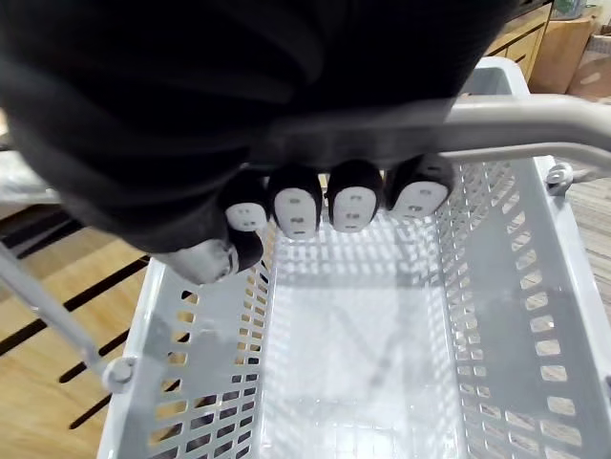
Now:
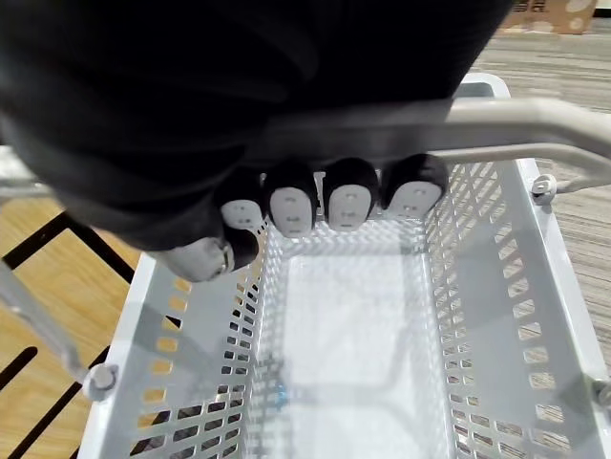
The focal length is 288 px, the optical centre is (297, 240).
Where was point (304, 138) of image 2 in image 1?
on the gripper
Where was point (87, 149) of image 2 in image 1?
on the gripper
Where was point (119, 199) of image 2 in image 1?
on the gripper
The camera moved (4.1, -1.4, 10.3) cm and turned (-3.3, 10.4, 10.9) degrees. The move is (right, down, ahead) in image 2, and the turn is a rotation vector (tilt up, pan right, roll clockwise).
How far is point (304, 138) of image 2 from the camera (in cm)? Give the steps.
Same point in image 1: it moves with the camera, so can't triangulate
Estimated depth ≈ 7.5 cm
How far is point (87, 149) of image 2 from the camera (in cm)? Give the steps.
Same point in image 1: it moves with the camera, so can't triangulate
Estimated depth ≈ 5.0 cm
